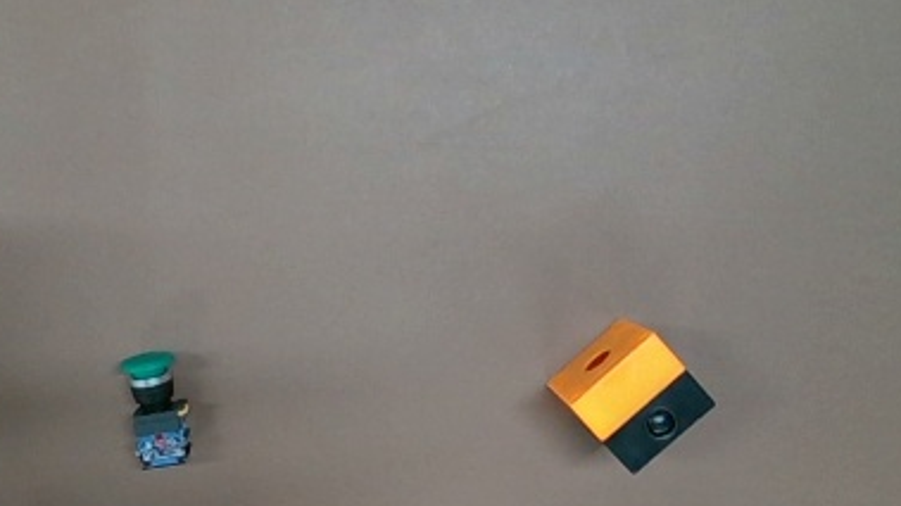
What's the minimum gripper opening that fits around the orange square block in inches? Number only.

2.9

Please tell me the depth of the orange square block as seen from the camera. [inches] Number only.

23.4

